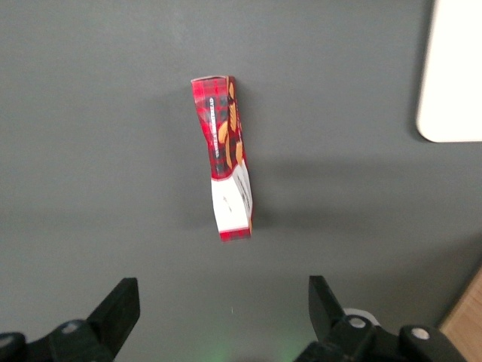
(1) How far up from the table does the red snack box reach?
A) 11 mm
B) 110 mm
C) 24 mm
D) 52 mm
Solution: B)
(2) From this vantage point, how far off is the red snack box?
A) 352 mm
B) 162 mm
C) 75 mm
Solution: A)
